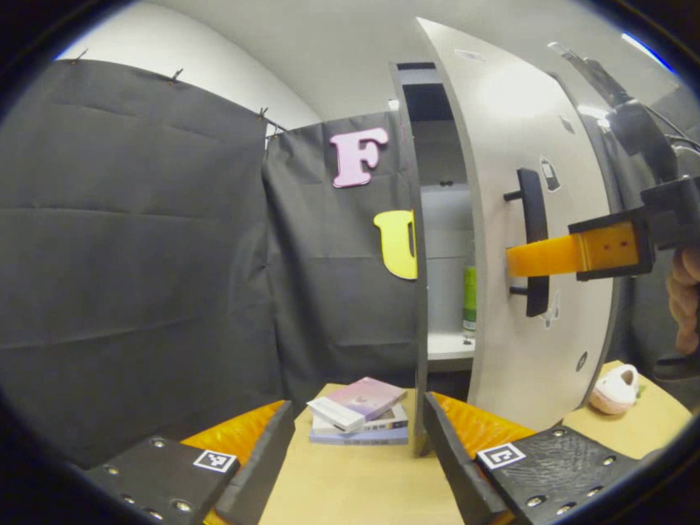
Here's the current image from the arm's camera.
> how far away is pixel 407,194 from the camera in this shot
The camera is 1.125 meters from pixel 407,194.
> Give the 3D distance separating pixel 223,252 and pixel 293,361.
About 0.629 meters, straight-line.
> Please estimate how far pixel 302,190 lies from pixel 407,194.
They're about 0.496 meters apart.
> between pixel 233,71 and pixel 331,198 which is further from camera
Pixel 233,71 is more distant.
> Assess if pixel 302,190 is at a larger distance from the camera than pixel 223,252. (Y/N)
Y.
> So how far away from us is pixel 293,361 in this picture?
It's roughly 1.119 meters from the lens.
> what is distance of pixel 258,281 to the camera
Maybe 1.104 meters.
